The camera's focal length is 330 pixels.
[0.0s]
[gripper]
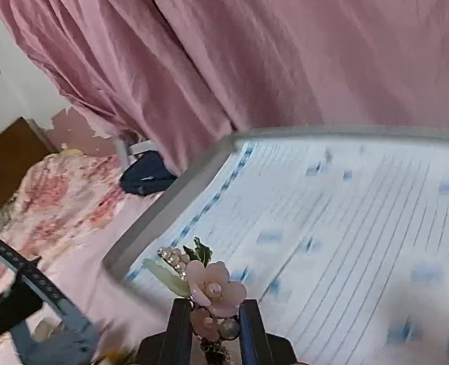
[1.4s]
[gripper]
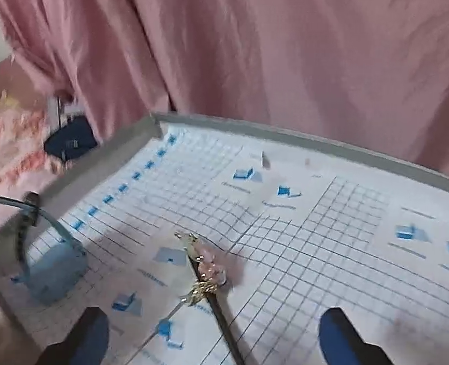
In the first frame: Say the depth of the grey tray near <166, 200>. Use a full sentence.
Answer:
The camera sees the grey tray near <166, 200> at a depth of 15.7 inches.
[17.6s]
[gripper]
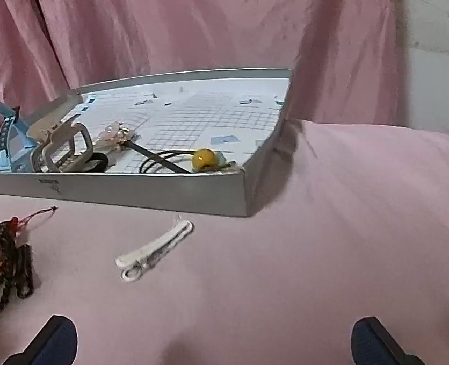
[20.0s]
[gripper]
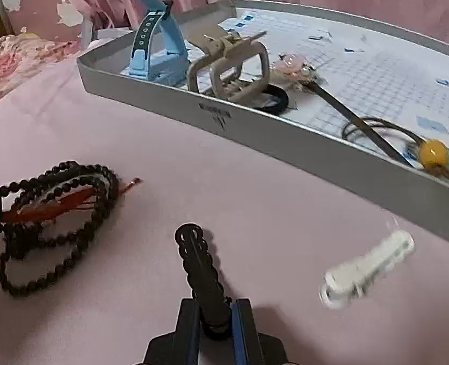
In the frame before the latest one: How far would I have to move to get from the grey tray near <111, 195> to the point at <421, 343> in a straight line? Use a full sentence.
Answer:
The vector from the grey tray near <111, 195> to the point at <421, 343> has a length of 8.7 inches.
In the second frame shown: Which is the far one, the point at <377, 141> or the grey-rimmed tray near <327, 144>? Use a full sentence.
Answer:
Of the point at <377, 141> and the grey-rimmed tray near <327, 144>, the one farther from the camera is the point at <377, 141>.
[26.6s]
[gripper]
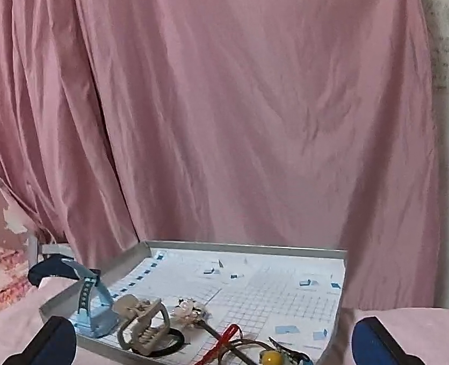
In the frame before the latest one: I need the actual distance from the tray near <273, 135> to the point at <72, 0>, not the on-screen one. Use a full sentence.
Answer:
The tray near <273, 135> and the point at <72, 0> are 47.6 inches apart.
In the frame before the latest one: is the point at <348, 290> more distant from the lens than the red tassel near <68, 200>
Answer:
No.
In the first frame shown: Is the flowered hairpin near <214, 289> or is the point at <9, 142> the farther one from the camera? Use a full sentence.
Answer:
Looking at the flowered hairpin near <214, 289> and the point at <9, 142>, the one further back is the point at <9, 142>.
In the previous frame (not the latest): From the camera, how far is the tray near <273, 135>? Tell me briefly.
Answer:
The tray near <273, 135> is at a depth of 7.0 inches.
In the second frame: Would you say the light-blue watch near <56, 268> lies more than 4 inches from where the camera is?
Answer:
Yes.
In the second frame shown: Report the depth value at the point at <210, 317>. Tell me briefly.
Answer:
The point at <210, 317> sits 7.5 inches from the camera.
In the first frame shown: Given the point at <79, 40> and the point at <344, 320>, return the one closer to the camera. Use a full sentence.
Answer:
Measured from the camera, the closer of the point at <79, 40> and the point at <344, 320> is the point at <344, 320>.
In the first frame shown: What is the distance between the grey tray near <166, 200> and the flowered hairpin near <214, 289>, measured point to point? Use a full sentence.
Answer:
Taking depth into account, the grey tray near <166, 200> and the flowered hairpin near <214, 289> are 10.9 inches apart.
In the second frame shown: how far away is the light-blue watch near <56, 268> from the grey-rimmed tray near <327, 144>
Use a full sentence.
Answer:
The distance from the grey-rimmed tray near <327, 144> to the light-blue watch near <56, 268> is 9.5 inches.
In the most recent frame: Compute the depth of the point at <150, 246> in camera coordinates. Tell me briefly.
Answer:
The point at <150, 246> sits 22.2 inches from the camera.
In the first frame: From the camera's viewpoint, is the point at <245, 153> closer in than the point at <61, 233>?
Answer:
Yes.
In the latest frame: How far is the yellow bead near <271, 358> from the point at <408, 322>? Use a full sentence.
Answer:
A straight line from the yellow bead near <271, 358> to the point at <408, 322> would be 6.3 inches long.
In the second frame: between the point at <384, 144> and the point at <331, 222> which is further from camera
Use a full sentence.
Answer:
From the camera's viewpoint, the farther of the point at <384, 144> and the point at <331, 222> is the point at <384, 144>.
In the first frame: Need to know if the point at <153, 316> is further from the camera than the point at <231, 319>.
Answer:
Yes.
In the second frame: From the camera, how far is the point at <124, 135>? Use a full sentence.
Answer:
The camera is separated from the point at <124, 135> by 14.1 inches.
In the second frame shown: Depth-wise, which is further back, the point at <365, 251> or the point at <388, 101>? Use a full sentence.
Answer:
Ranking the point at <365, 251> and the point at <388, 101> by depth, the farther comes out as the point at <388, 101>.
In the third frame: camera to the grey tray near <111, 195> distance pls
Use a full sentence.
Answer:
The camera is separated from the grey tray near <111, 195> by 9.3 inches.
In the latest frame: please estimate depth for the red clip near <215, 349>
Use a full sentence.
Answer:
The distance between the lens and the red clip near <215, 349> is 11.4 inches.
